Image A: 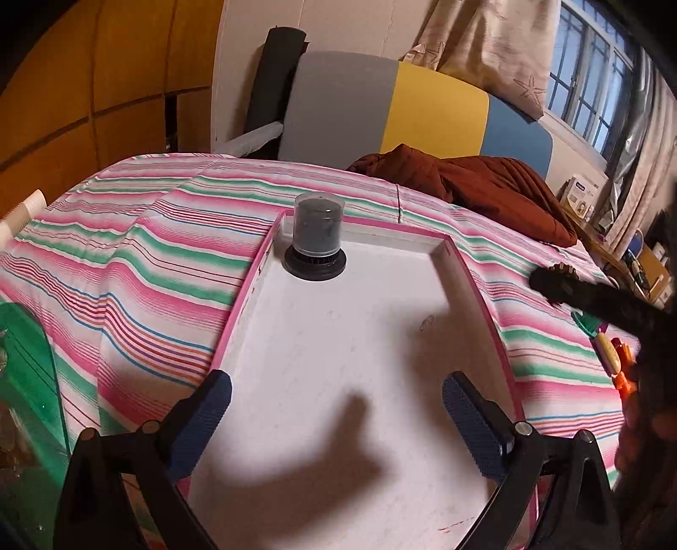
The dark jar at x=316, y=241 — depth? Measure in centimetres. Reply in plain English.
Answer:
Around 21.3 cm.
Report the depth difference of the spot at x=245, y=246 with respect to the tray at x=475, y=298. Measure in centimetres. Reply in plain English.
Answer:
The spot at x=245, y=246 sits 5.0 cm further back.
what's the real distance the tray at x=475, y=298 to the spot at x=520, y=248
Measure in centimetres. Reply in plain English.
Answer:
Straight line: 28.9 cm.
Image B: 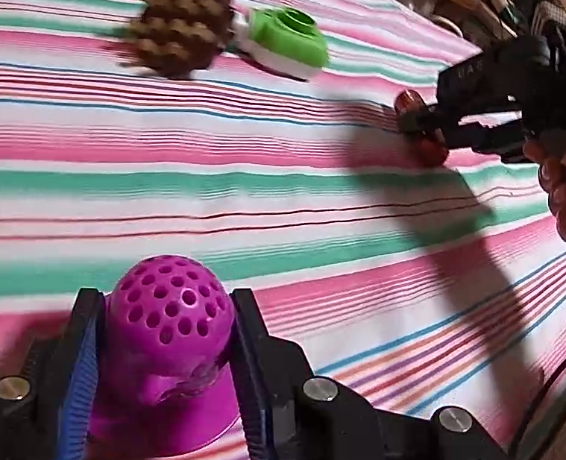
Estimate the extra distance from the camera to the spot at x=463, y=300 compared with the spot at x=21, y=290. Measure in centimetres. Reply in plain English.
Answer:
The spot at x=463, y=300 sits 11.0 cm further back.
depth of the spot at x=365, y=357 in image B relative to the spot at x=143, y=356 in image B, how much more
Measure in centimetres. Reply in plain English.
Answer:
8.9 cm behind.
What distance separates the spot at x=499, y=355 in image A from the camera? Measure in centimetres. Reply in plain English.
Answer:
16.2 cm, roughly.
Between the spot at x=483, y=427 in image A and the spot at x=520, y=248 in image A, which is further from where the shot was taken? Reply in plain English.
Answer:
The spot at x=520, y=248 in image A, by depth.
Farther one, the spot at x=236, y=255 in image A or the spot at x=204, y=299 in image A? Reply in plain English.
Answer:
The spot at x=236, y=255 in image A, by depth.
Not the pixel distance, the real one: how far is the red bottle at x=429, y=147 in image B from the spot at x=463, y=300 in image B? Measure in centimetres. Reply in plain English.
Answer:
Looks like 13.0 cm.
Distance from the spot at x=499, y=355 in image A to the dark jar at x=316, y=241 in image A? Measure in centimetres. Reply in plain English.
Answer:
It comes to 17.1 cm.
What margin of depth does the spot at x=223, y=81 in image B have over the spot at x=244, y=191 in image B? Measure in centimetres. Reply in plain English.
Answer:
Estimated 5.8 cm.
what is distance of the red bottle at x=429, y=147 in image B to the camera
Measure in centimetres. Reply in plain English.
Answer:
That's 32.8 cm.
